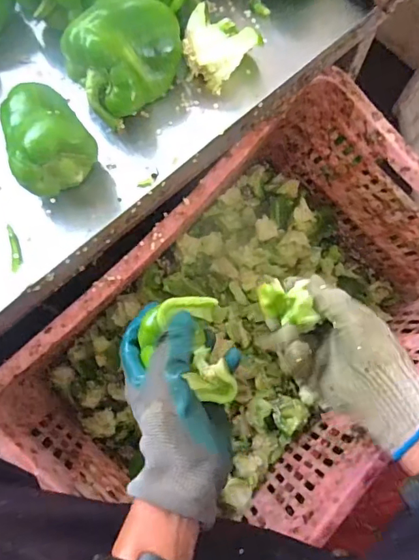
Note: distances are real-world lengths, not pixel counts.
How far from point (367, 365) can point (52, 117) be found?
312 millimetres

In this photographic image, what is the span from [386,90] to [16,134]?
0.737 m

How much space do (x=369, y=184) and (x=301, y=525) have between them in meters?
0.406

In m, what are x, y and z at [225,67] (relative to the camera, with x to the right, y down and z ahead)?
(0.014, -0.192, 0.437)

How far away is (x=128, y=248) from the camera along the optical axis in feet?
1.581

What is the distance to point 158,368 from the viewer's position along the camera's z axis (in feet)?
1.212

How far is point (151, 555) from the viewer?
31.7 centimetres

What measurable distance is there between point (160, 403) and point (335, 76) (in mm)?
394

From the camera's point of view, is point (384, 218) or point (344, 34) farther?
point (384, 218)

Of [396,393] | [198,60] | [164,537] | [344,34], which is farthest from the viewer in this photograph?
[344,34]

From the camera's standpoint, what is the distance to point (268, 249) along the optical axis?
69.5 centimetres

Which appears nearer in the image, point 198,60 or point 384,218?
point 198,60

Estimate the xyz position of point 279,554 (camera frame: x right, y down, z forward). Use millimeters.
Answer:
(61, 239, 417)

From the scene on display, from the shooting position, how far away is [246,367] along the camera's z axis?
2.079 ft

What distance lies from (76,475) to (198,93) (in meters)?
0.404

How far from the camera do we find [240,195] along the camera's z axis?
2.461 feet

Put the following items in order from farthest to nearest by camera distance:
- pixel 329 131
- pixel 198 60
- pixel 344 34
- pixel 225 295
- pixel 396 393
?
pixel 225 295
pixel 329 131
pixel 344 34
pixel 198 60
pixel 396 393

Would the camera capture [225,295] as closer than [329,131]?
No

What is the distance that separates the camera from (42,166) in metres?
0.384

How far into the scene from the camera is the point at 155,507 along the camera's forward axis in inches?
13.00

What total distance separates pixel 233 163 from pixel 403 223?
25.7 cm

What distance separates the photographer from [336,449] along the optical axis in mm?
558

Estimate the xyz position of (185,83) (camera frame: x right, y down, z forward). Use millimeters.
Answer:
(-23, -185, 455)
